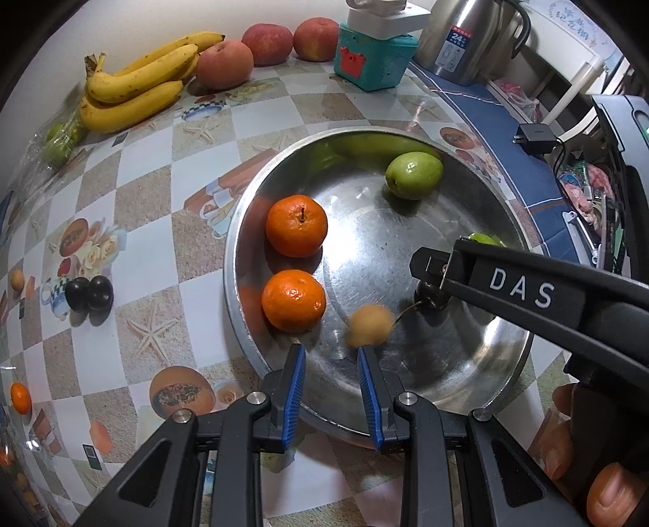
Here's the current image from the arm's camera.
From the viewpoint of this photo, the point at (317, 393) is 13.5 centimetres away.
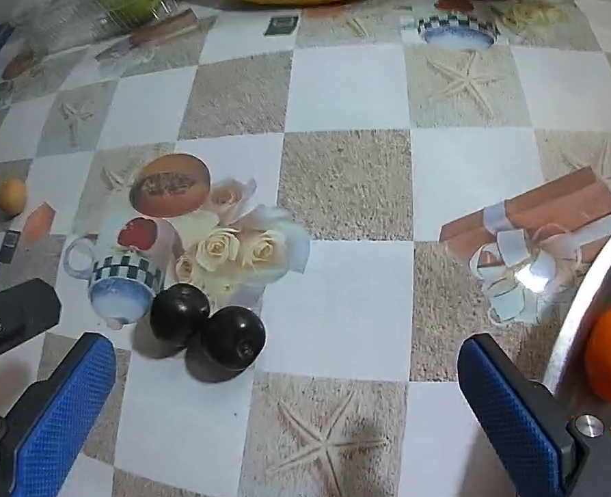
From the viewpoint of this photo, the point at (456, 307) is 17.0 centimetres away.
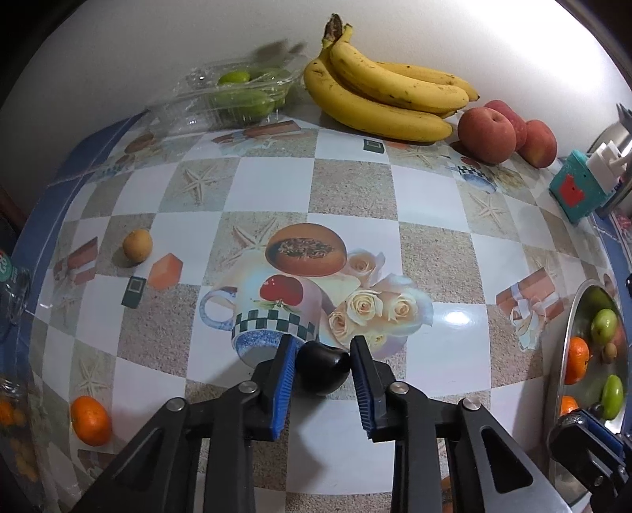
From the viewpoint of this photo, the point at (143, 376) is 12.2 centimetres away.
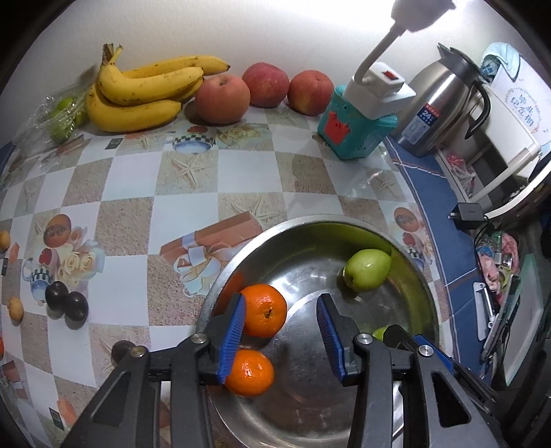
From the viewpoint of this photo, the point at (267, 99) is 26.2 centimetres away.
